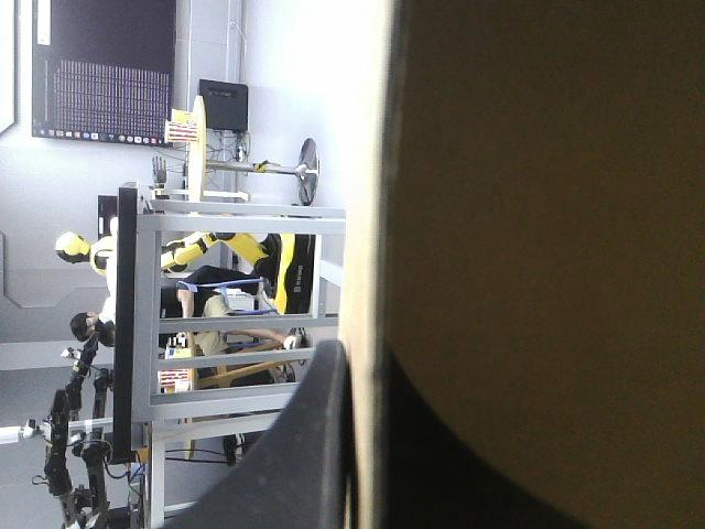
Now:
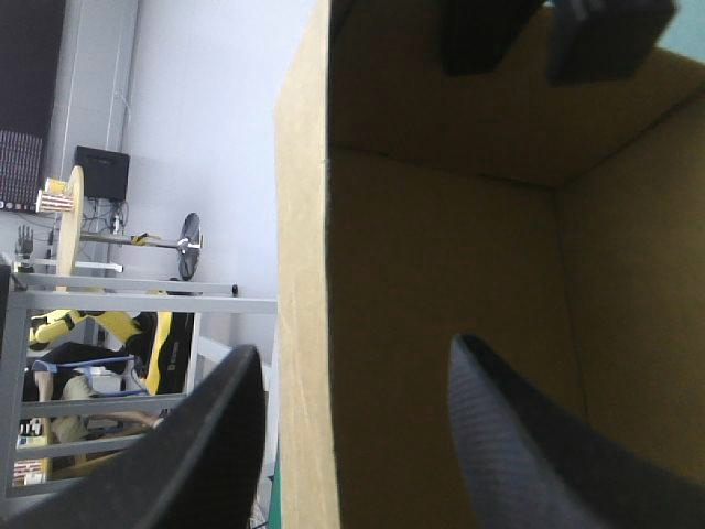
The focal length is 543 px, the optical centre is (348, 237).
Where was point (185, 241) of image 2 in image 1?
[303, 167]
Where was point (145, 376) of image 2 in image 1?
[274, 297]
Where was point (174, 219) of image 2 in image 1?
[293, 147]
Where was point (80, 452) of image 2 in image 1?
[222, 364]
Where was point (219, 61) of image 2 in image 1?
out of view
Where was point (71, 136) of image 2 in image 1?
[193, 70]
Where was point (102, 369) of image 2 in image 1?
[238, 290]
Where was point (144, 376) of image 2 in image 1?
[273, 297]
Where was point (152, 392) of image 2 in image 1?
[281, 312]
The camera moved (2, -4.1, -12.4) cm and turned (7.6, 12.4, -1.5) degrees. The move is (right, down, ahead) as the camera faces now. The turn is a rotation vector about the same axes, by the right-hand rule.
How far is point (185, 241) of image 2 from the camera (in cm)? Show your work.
In image 1: (303, 167)
Lens distortion: small
Without the rotation = (303, 167) rotated by (-7.6, -12.4, 1.5) degrees = (182, 235)
Parallax in y = 235 − 241 = -6 px, too small to triangulate
Depth by eye ≈ 365.5 cm
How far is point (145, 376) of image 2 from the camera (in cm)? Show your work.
In image 1: (274, 297)
Lens distortion: small
Without the rotation = (274, 297) rotated by (-7.6, -12.4, 1.5) degrees = (142, 374)
Parallax in x = 142 − 145 = -3 px, too small to triangulate
Depth by eye ≈ 357.4 cm
